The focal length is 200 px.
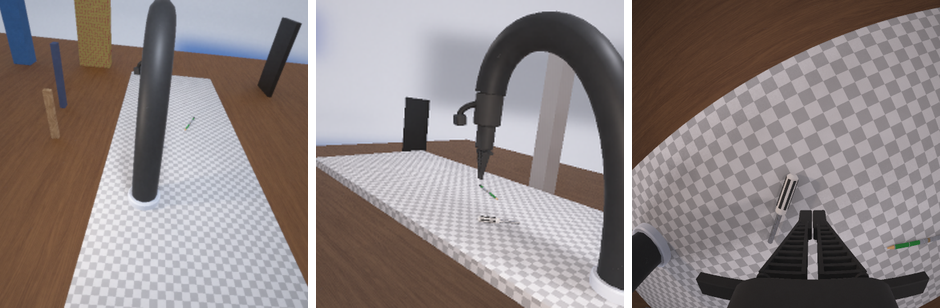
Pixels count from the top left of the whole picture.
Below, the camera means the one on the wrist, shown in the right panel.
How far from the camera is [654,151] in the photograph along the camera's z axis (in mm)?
257

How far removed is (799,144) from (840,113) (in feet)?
0.191

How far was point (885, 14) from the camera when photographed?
781mm

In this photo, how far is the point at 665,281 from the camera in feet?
1.032

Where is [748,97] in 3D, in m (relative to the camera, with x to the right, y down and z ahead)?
(-0.045, -0.067, 0.223)

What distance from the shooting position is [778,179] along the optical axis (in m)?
0.234

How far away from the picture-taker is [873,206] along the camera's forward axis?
0.222m

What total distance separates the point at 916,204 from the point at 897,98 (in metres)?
0.143

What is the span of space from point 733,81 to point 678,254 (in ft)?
2.907

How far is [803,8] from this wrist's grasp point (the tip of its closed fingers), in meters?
1.098

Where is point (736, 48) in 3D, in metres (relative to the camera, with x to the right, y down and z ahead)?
(-0.281, -0.567, 0.935)

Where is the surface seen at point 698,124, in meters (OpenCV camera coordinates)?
(-0.117, -0.039, 0.238)

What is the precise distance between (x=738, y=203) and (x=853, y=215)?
14.9 centimetres

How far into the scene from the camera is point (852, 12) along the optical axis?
2.663ft

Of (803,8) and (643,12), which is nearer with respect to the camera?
(803,8)

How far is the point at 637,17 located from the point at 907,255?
6.725ft

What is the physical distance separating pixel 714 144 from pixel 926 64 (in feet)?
0.953

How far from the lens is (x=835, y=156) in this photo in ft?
0.720

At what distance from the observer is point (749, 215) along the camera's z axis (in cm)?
24.8

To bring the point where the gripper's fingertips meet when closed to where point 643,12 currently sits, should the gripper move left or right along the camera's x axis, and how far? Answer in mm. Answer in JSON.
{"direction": "left", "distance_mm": 1203}

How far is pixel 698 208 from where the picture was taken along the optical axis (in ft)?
0.851
